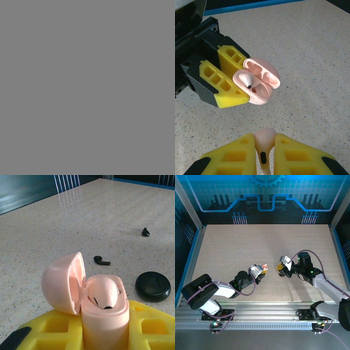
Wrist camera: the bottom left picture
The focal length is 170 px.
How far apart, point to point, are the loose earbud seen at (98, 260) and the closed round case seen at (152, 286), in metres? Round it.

~0.11 m.

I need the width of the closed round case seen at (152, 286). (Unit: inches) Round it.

~2 in.

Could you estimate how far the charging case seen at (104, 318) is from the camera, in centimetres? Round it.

~6 cm.

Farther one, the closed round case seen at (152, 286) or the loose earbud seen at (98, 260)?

The loose earbud.

